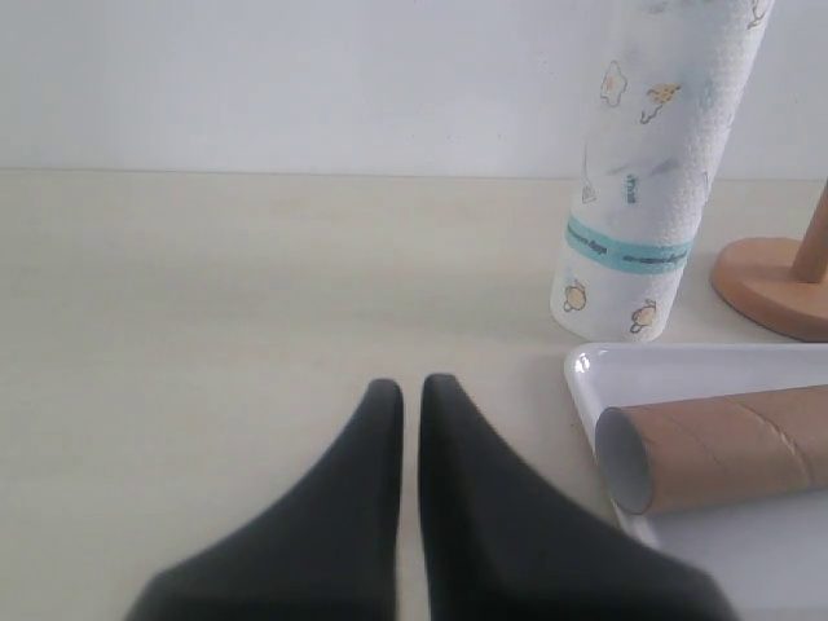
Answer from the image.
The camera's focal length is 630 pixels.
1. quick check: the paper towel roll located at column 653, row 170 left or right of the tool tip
right
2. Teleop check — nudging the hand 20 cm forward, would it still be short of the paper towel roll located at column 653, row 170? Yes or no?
yes
